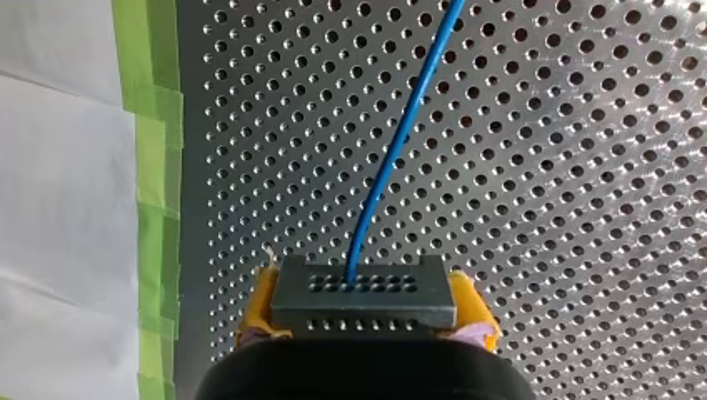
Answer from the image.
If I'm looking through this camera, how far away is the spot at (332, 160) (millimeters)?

The spot at (332, 160) sits about 386 mm away.

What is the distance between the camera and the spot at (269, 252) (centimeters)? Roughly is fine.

About 44 cm from the camera.

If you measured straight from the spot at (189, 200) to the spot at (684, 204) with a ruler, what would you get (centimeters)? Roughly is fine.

That's roughly 37 cm.

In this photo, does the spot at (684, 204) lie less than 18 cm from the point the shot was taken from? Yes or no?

no

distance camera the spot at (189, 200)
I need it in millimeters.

About 429 mm from the camera.

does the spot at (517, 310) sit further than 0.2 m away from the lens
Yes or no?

yes

